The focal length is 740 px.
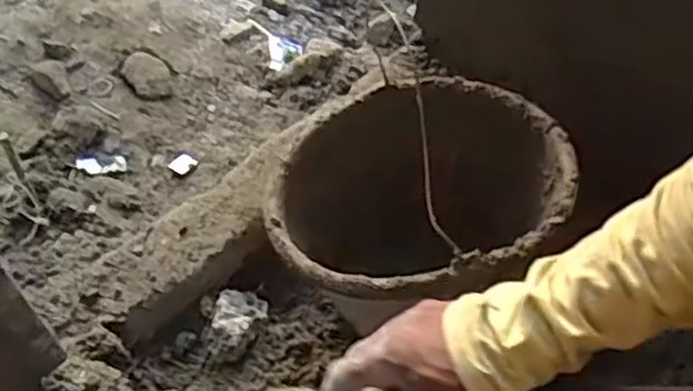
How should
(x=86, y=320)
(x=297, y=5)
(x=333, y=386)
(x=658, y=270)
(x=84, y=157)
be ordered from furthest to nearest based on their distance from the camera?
1. (x=297, y=5)
2. (x=84, y=157)
3. (x=86, y=320)
4. (x=333, y=386)
5. (x=658, y=270)

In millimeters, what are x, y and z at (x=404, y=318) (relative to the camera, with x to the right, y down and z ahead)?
(40, 85, 515)

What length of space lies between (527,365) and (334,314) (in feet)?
1.245

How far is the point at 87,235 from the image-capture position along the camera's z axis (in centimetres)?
85.2

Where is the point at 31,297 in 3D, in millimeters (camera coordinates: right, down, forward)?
(-319, 103, 755)

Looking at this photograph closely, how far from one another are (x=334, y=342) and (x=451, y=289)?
227 mm

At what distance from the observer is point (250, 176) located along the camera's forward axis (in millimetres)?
860

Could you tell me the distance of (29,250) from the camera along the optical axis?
82.2 centimetres

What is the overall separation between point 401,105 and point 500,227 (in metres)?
0.177

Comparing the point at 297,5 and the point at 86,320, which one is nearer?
the point at 86,320

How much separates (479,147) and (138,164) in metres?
0.430

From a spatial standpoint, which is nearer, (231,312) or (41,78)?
(231,312)

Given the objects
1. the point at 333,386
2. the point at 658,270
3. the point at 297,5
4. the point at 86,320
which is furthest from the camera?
the point at 297,5

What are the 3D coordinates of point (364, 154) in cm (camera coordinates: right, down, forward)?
(2.0, -4.5, 81.3)

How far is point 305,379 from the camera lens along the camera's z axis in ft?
2.573

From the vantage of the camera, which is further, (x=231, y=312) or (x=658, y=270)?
(x=231, y=312)

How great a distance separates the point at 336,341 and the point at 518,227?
0.769 ft

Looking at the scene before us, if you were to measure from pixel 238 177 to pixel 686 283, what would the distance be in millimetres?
545

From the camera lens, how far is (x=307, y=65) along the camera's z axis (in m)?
1.053

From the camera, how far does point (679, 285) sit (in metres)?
0.420

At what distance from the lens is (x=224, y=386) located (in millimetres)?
764

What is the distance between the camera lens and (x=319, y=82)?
3.446 ft

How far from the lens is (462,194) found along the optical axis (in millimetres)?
823
